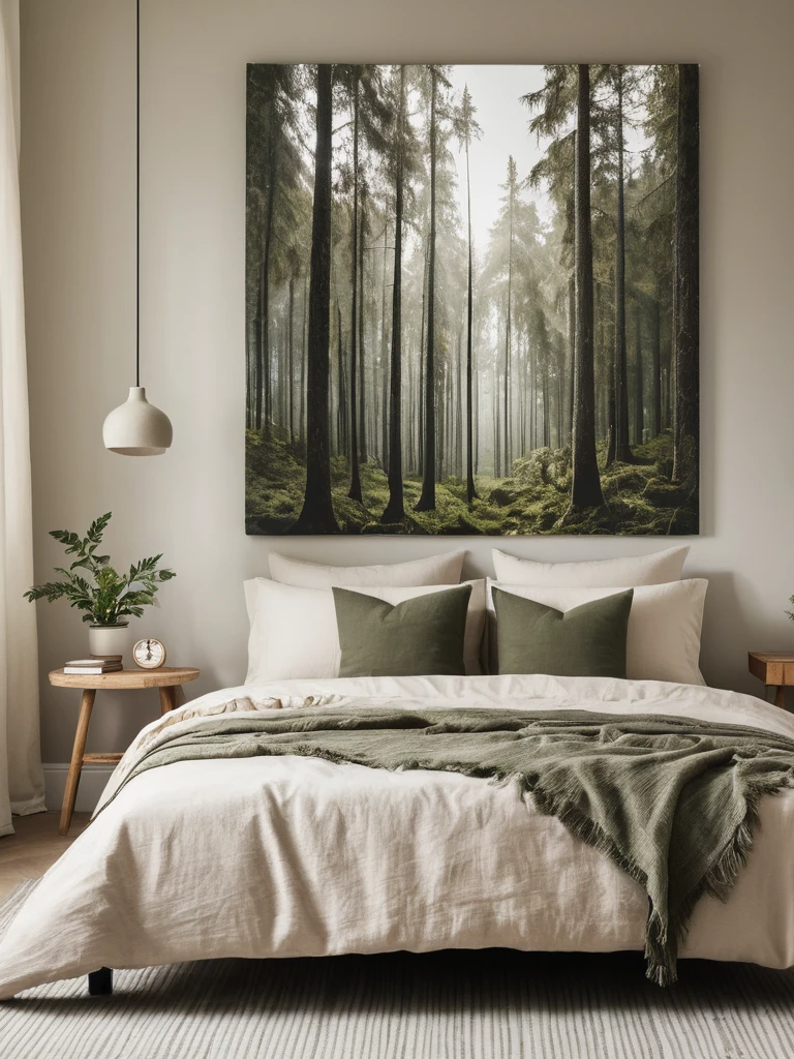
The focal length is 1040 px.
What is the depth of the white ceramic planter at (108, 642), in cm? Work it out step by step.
Opposite edges: (89, 639), (128, 639)
Physical size ~ 16.0 cm
Size in the image = 128 - 89 = 39 px
Distance from the camera = focal length * physical size / size in the image = 1040 * 16.0 / 39 = 426.7 cm
